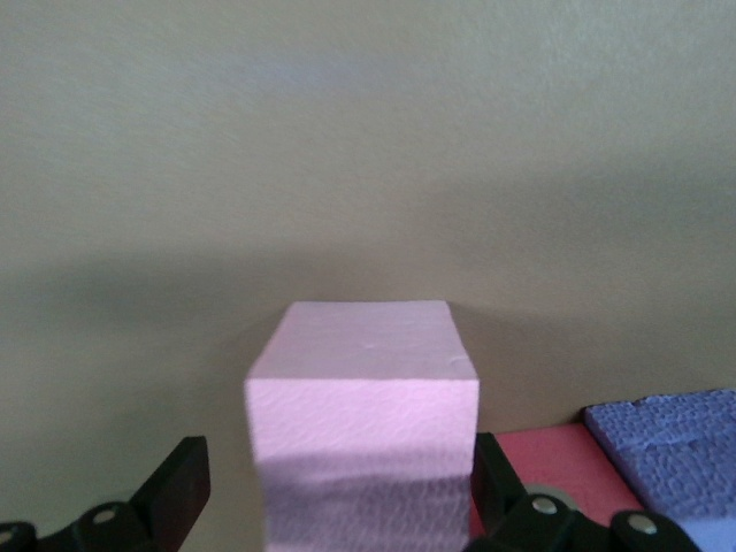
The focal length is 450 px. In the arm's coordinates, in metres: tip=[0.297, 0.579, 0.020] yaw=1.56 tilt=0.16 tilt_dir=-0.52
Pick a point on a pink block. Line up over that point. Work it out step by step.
Pink block: pixel (560, 457)
Where the gripper would land: (341, 439)
Offset right in the image: about 0.083 m
Offset up in the image: about -0.012 m
Image right, in the arm's axes = (cos(yaw), sin(yaw)) = (cos(1.56), sin(1.56)) = (0.011, 1.000)
Image up, in the arm's axes = (-sin(yaw), cos(yaw)) = (-1.000, 0.011)
Move = offset right * image right + offset up * image up = 0.083 * (0.011, 1.000) + (-0.012) * (-1.000, 0.011) = (0.013, 0.083) m
New position = tip + move = (0.297, 0.579) + (0.013, 0.083) = (0.310, 0.662) m
Distance to move = sqrt(0.013^2 + 0.083^2) = 0.084 m
Lined up already (within 0.02 m)? 0.084 >= 0.02, so no
